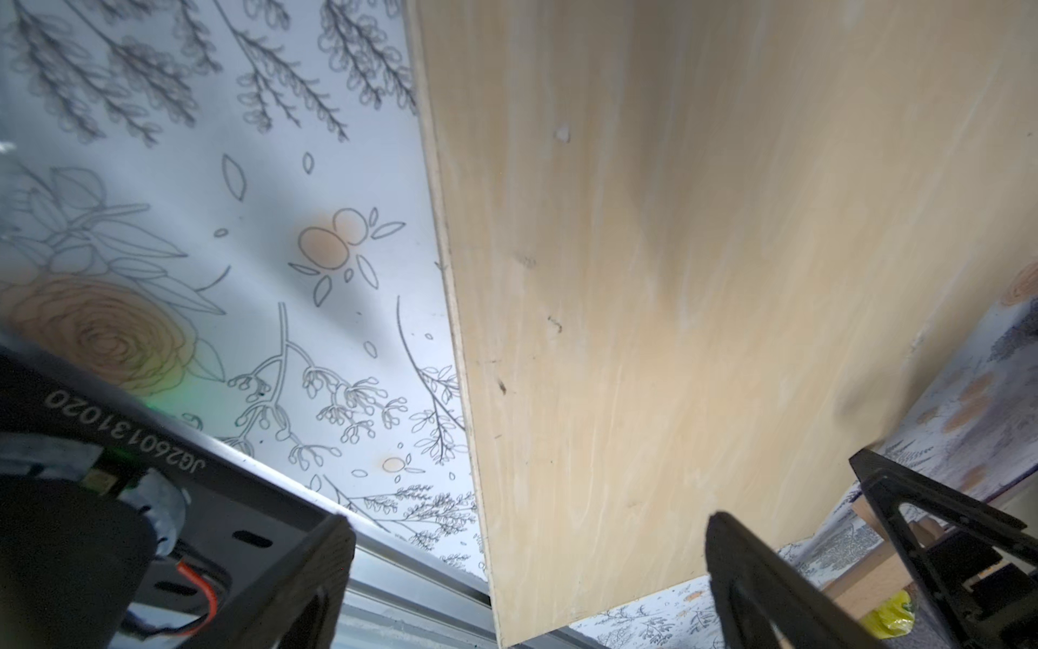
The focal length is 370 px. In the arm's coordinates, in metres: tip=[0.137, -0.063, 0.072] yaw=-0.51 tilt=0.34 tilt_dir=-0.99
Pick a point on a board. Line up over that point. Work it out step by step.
Board: pixel (737, 190)
Going straight down, the gripper lands at: (481, 382)
Error right in the image ≈ 0.092 m
Error up in the image ≈ 0.058 m
Image right, in the arm's axes = (cos(yaw), sin(yaw)) = (cos(-0.51), sin(-0.51)) = (0.873, -0.488)
Image up, in the arm's axes = (-sin(yaw), cos(yaw)) = (0.488, 0.873)
Move = error right × image right + error up × image up = 0.092 × (0.873, -0.488) + 0.058 × (0.488, 0.873) = (0.109, 0.006) m
New position = tip + move = (0.137, -0.063) + (0.109, 0.006) = (0.246, -0.057) m
Distance to move = √(0.109² + 0.006²) = 0.109 m
Lined up before the move (within 0.02 m)? 0.109 ≥ 0.02, so no
